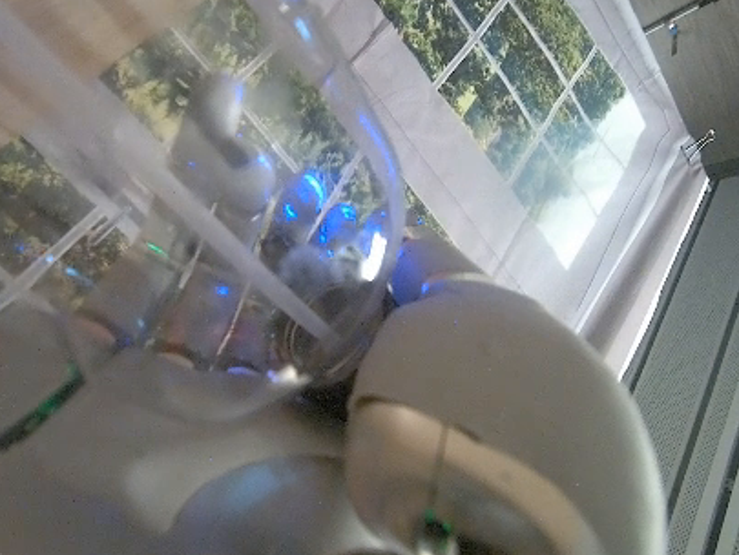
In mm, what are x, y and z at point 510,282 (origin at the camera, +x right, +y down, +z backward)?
(226, 8, -725)

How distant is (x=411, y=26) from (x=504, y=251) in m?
0.360

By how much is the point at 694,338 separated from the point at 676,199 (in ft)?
2.569

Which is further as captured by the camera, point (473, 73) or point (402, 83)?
point (473, 73)

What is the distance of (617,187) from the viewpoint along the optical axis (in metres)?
0.887

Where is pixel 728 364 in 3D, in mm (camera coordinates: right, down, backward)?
(1066, 244, -1420)

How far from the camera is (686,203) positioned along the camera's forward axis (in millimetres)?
992

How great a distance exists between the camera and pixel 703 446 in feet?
4.242

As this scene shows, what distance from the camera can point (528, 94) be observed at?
30.44 inches

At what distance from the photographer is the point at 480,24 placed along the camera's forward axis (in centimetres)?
72.9

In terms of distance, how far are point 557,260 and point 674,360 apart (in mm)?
1031

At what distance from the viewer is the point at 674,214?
3.167 feet

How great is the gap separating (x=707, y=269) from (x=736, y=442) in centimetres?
68.1

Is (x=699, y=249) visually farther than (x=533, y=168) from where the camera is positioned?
Yes

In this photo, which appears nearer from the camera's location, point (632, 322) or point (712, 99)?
point (632, 322)

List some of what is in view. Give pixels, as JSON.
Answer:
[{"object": "clear plastic spray bottle", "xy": [156, 214]}]

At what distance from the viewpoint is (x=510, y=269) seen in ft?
2.385

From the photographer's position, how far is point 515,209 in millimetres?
740
